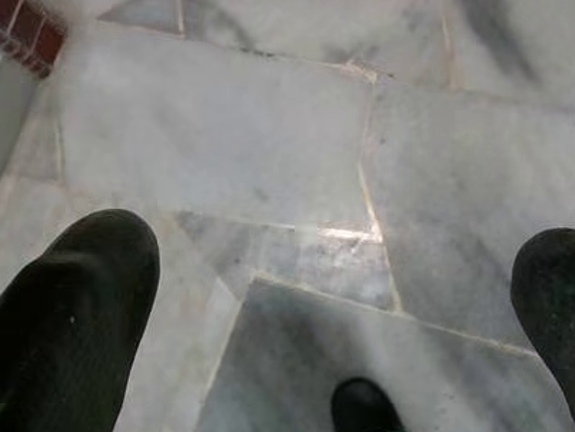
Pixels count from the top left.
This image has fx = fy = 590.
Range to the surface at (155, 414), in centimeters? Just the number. 65.8
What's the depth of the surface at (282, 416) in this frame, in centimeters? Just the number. 64.7
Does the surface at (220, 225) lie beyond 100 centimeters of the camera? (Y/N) N
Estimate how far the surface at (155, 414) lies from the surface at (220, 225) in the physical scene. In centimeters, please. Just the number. 22.3
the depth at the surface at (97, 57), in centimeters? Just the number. 70.7
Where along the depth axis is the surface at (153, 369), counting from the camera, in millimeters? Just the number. 663
